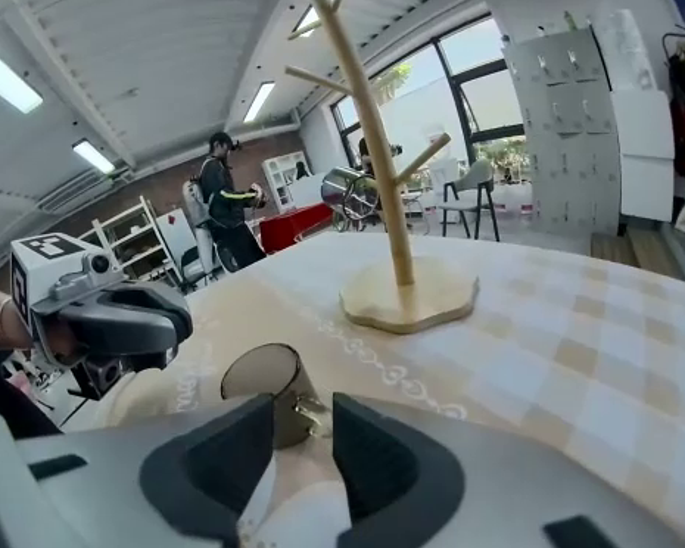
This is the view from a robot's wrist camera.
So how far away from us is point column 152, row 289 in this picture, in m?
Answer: 0.151
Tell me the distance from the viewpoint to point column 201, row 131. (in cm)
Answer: 323.3
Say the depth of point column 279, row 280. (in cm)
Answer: 41.9
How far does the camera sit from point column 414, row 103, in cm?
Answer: 305.9
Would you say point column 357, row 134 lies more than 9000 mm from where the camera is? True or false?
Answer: false
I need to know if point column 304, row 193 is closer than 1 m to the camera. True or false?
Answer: false
